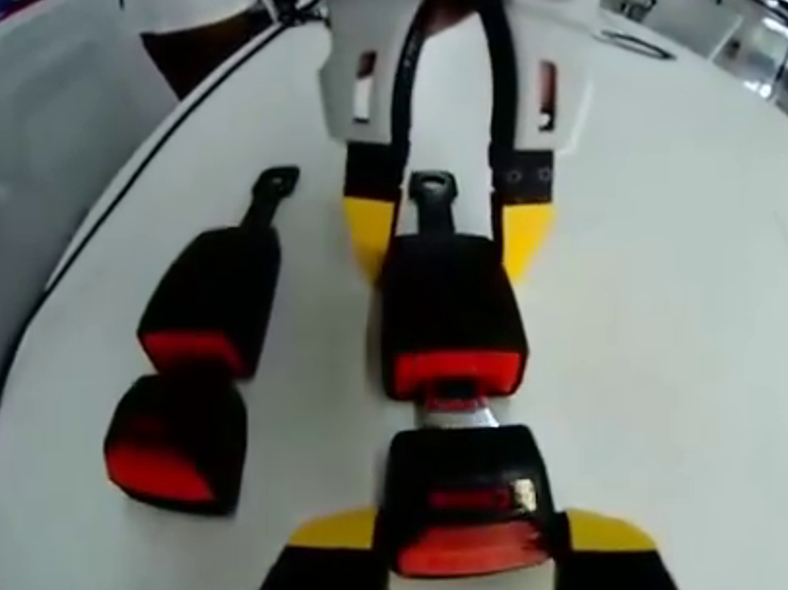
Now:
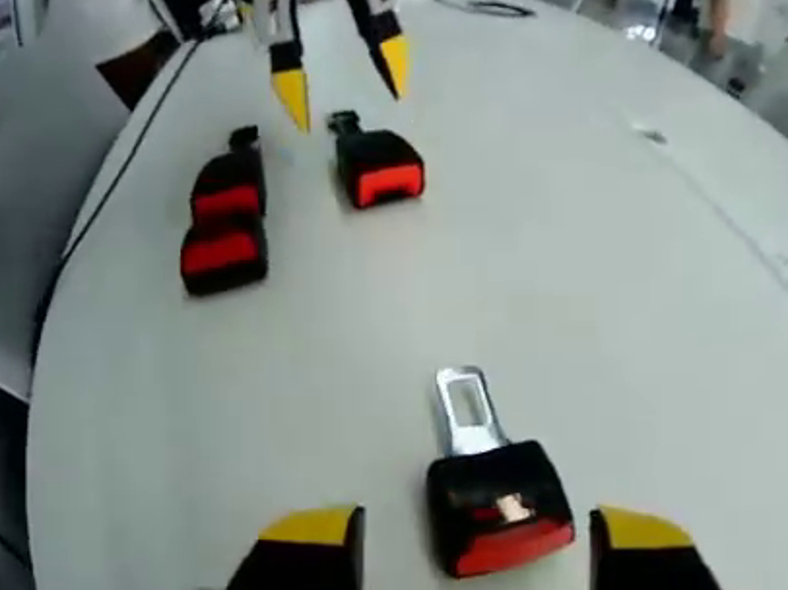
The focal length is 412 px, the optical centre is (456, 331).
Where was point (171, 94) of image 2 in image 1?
[223, 91]
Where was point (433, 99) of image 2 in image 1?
[558, 167]
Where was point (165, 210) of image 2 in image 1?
[138, 297]
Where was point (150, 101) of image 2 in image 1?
[197, 97]
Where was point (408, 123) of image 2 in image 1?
hidden
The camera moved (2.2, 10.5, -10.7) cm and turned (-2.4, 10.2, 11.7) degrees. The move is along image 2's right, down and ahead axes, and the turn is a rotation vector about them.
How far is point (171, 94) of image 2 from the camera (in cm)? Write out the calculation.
Same point in image 1: (223, 91)
Lens distortion: too large to triangulate
Estimated depth ≈ 38.2 cm
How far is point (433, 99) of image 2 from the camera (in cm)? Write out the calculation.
Same point in image 1: (558, 167)
Lens distortion: too large to triangulate
Estimated depth ≈ 38.0 cm
